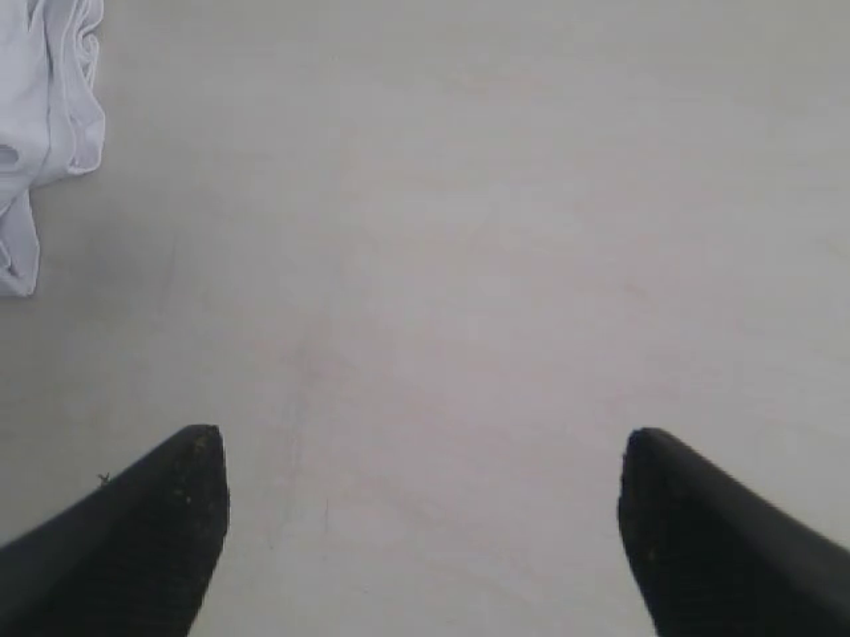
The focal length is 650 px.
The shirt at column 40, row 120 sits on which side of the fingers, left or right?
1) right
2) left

2)

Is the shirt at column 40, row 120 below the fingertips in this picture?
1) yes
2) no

2)

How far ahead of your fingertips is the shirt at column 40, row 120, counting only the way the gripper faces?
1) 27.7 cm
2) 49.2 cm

1)

